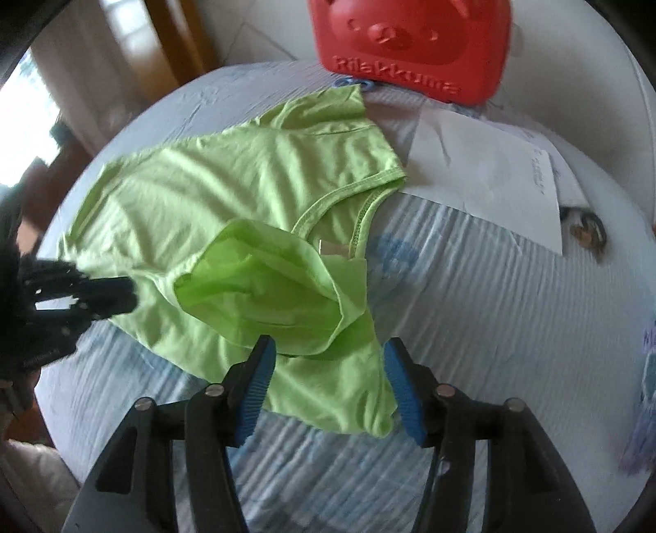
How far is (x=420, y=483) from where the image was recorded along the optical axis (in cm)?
13.1

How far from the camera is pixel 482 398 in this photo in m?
0.15

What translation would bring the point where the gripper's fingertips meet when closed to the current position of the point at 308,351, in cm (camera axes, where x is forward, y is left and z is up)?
(3.4, 1.6, -1.3)

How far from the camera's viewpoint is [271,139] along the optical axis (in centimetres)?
26.4

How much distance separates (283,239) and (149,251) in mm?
178

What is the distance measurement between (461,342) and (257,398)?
0.15 meters

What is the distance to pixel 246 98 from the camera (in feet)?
1.20

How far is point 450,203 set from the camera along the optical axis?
22.2cm

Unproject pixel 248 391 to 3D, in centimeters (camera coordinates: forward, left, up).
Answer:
(8.1, 3.0, -4.1)

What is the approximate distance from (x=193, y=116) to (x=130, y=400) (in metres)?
0.48

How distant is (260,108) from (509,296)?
433 mm

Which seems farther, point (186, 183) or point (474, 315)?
point (186, 183)

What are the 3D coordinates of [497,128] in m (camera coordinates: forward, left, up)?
(0.274, -0.260, 0.232)

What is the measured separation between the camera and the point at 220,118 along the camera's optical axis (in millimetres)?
344

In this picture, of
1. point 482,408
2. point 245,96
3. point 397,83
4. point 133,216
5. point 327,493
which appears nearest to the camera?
point 482,408

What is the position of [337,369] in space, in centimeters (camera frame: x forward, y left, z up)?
(15.8, -0.4, -6.0)

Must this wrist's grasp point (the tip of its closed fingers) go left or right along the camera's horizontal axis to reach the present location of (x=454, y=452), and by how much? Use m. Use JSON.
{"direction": "right", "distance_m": 0.032}

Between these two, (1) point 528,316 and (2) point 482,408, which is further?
(1) point 528,316

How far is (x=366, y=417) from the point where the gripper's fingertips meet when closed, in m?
0.06

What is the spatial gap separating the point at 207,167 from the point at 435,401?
31.9 cm

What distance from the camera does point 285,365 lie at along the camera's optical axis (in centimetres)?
16.0

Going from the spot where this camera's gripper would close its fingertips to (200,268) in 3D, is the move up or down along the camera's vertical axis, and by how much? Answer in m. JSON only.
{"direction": "up", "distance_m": 0.043}

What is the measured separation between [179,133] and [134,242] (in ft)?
0.83

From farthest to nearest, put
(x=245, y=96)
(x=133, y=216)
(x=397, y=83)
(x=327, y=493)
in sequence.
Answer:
(x=245, y=96) > (x=397, y=83) > (x=133, y=216) > (x=327, y=493)

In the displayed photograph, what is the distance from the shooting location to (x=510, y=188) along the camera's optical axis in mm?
224

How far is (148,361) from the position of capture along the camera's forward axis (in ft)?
0.62
